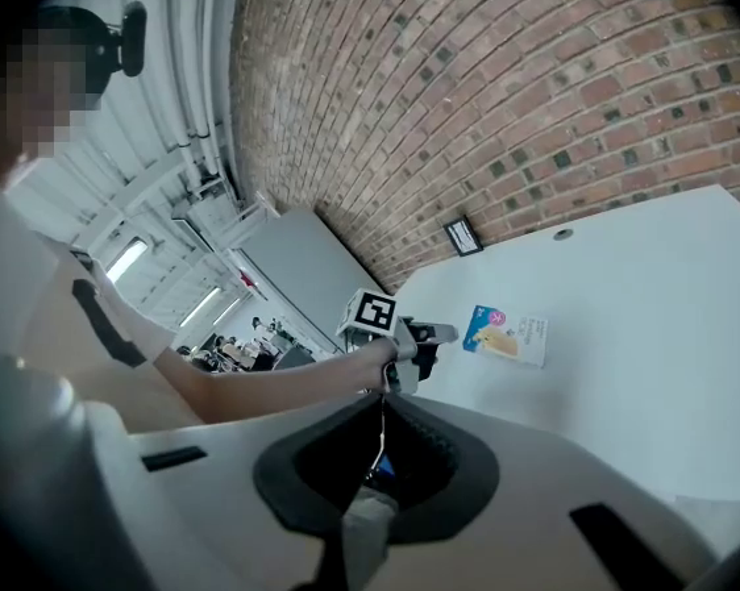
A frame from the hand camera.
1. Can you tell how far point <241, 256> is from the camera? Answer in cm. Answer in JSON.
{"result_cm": 101.7}
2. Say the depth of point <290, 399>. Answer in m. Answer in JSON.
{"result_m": 0.229}
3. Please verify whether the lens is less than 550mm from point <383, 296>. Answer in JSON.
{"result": true}
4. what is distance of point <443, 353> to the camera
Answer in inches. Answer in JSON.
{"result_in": 17.3}
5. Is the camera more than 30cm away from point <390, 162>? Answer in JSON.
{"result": true}
